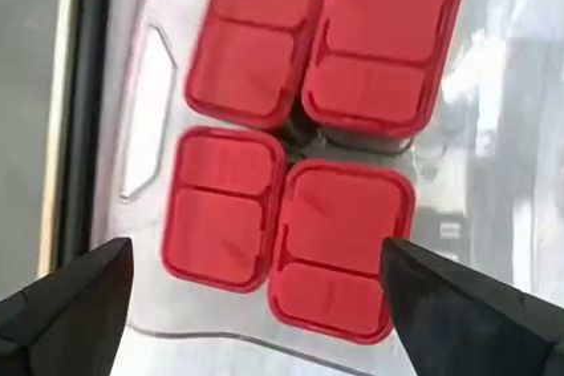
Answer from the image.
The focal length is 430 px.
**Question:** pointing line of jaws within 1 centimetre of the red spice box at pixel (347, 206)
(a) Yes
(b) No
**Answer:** (b) No

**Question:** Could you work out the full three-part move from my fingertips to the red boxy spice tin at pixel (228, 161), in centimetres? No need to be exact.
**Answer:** left: 1 centimetre, up: 0 centimetres, forward: 7 centimetres

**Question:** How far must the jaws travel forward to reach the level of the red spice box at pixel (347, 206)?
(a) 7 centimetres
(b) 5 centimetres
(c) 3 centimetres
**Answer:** (b) 5 centimetres

